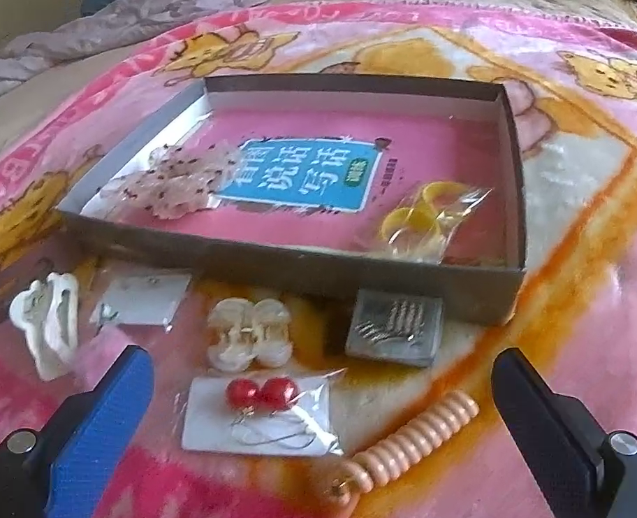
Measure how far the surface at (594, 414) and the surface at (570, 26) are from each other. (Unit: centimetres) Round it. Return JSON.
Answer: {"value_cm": 69}
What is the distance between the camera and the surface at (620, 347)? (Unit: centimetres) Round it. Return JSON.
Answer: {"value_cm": 18}
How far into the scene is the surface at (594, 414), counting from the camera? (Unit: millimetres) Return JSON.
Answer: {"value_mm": 163}
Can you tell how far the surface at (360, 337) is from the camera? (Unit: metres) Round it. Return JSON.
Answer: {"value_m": 0.20}
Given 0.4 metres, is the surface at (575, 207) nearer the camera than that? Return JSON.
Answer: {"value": true}
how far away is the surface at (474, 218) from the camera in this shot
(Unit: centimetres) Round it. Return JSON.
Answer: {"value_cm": 26}
